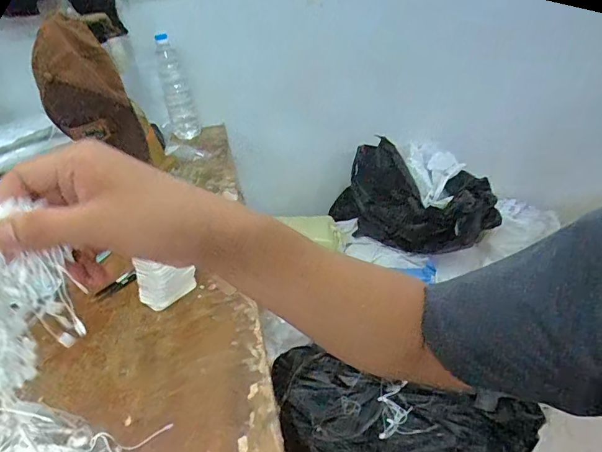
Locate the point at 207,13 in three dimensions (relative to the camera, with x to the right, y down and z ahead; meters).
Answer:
(-0.318, -0.723, 1.478)

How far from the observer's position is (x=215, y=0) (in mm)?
1409

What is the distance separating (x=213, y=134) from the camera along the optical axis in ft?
4.056

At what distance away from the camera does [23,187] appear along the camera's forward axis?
240 mm

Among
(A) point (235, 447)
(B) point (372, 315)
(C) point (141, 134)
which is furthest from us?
(C) point (141, 134)

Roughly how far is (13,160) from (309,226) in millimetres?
747

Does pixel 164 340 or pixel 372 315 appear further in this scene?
pixel 164 340

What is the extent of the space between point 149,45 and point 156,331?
826 mm

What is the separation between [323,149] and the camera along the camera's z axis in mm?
1533

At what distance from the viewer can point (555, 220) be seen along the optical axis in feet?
4.898

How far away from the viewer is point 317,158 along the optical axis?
5.244 ft

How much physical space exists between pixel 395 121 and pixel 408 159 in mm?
304

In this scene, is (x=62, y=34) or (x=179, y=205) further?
(x=62, y=34)

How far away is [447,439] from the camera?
0.788 metres

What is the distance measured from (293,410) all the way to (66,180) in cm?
73.8

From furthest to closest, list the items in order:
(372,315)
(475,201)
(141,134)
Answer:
(475,201), (141,134), (372,315)

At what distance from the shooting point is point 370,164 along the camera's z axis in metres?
1.222

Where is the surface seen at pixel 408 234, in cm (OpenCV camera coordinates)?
(30.2, 2.4, 122.5)

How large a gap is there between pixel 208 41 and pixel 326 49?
672 millimetres

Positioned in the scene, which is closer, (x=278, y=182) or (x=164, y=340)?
(x=164, y=340)

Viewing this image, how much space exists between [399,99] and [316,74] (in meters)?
0.309

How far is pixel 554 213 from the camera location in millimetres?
1473

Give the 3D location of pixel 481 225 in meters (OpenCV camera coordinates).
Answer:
(0.525, -0.001, 1.259)
